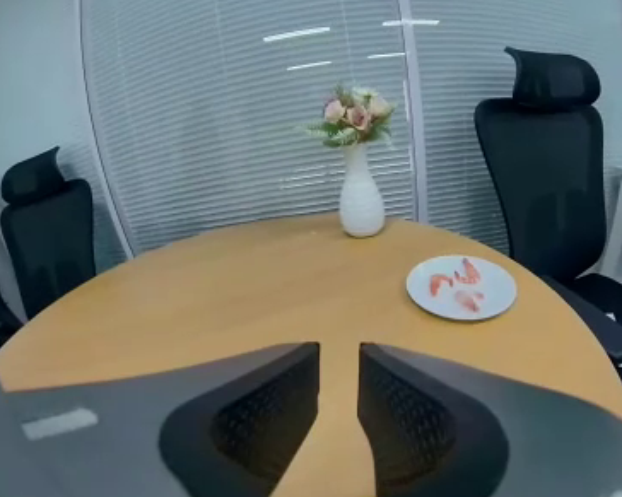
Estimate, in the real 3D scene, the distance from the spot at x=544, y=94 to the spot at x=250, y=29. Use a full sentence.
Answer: Between the spot at x=544, y=94 and the spot at x=250, y=29, the distance is 85.1cm.
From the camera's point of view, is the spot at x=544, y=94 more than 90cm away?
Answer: no
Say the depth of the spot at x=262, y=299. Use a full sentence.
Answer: The distance between the camera and the spot at x=262, y=299 comes out to 42.4cm.
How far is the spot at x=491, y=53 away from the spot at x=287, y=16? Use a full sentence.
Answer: The 3D distance between the spot at x=491, y=53 and the spot at x=287, y=16 comes to 63.8cm.
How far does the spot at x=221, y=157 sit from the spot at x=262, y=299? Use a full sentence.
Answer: The vector from the spot at x=262, y=299 to the spot at x=221, y=157 has a length of 55.8cm.
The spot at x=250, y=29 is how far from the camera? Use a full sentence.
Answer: Along the camera's viewing axis, the spot at x=250, y=29 is 60.4cm out.
